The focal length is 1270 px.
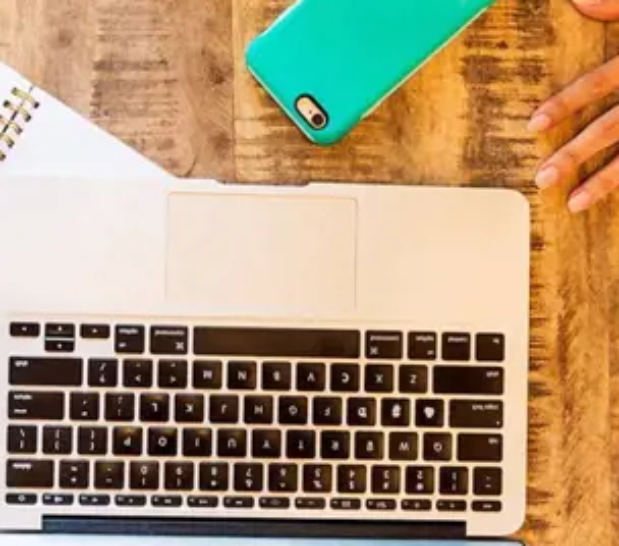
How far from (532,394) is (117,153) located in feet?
1.01

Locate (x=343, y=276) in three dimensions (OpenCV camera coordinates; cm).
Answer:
(2, 0, 79)

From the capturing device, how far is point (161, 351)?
0.77 metres

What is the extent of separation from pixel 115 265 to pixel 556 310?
0.94 ft

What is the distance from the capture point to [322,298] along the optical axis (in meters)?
0.79

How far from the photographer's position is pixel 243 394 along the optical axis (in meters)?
0.78

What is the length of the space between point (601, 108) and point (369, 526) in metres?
0.31

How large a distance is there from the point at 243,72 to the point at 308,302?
6.0 inches

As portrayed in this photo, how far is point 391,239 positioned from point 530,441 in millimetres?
160

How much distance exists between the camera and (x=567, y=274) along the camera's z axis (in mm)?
835

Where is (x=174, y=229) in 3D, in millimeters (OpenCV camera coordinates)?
(-84, -27, 778)

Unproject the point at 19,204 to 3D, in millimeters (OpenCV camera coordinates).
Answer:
(-178, -42, 765)

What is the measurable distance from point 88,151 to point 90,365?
134 mm

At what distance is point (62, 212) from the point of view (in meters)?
0.77

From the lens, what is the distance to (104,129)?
2.59 feet

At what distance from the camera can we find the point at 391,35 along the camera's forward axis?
79 centimetres

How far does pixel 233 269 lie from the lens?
780 mm

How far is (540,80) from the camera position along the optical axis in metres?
0.83
